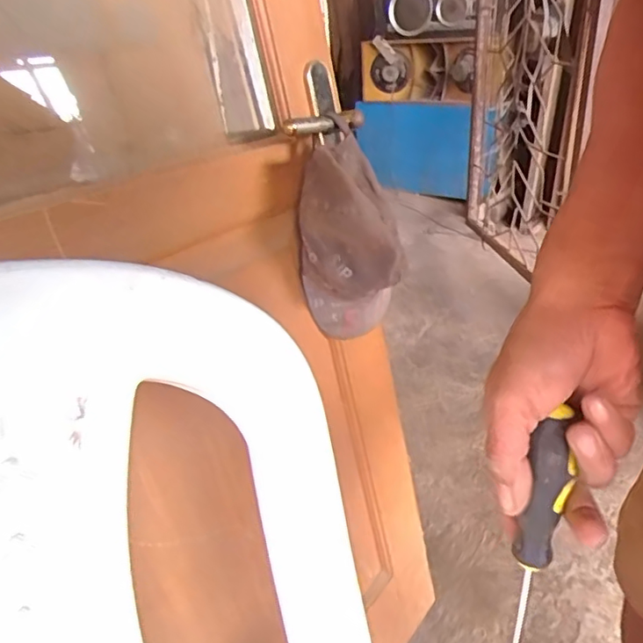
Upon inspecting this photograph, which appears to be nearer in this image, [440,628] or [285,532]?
[285,532]

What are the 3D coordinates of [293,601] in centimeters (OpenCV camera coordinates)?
(-2.0, 20.4, 42.4)

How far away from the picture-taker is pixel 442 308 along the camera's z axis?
7.141 ft

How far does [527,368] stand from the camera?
30.7 centimetres

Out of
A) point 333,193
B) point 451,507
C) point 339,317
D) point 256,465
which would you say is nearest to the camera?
point 256,465

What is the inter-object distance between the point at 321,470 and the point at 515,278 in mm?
2109

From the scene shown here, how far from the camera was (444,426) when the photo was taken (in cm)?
157.9

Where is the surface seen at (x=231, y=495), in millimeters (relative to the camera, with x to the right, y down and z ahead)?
(-100, 194, 647)

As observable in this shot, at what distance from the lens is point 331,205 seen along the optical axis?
618 mm

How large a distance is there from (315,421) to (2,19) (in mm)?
433

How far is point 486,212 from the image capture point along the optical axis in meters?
2.56

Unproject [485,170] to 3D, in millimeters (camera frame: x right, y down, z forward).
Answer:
(736, -677, 2477)

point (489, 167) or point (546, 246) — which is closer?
point (546, 246)

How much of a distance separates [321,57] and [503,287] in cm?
175.9

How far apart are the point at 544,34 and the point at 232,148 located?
155.5cm

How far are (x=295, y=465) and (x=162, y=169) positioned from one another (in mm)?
332

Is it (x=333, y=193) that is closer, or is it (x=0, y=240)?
(x=0, y=240)

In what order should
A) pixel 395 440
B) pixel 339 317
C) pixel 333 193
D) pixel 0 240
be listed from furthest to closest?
pixel 395 440
pixel 339 317
pixel 333 193
pixel 0 240

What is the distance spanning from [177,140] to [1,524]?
0.43m

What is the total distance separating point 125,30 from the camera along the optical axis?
1.842 ft

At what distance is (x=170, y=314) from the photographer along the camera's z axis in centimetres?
30.9

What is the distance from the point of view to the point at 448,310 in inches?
85.11

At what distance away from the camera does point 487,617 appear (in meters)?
1.09
